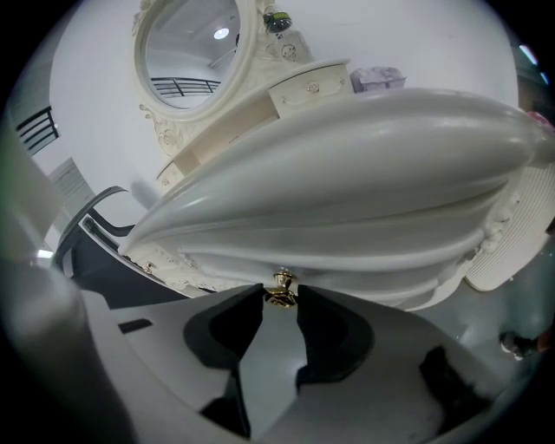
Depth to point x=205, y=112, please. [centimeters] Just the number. 33
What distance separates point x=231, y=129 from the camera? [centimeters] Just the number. 33
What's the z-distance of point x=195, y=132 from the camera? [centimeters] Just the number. 38
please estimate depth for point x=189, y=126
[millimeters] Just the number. 362
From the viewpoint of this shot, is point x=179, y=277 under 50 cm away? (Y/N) Y.
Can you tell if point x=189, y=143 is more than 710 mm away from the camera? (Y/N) N.
